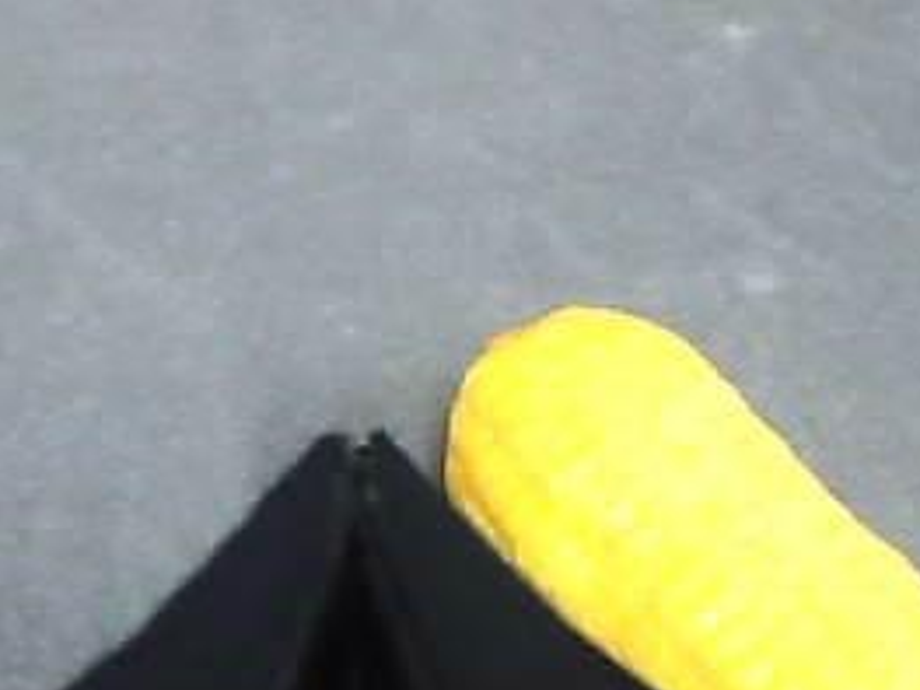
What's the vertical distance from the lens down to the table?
20.6 cm
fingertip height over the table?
10.4 cm
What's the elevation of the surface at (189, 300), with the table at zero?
0.0 cm
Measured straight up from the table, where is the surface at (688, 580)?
4.3 cm
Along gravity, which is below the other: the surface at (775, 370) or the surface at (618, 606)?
the surface at (775, 370)
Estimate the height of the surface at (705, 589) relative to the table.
4.3 cm
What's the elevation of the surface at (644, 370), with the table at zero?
4.1 cm
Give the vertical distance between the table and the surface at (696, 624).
4.3 cm
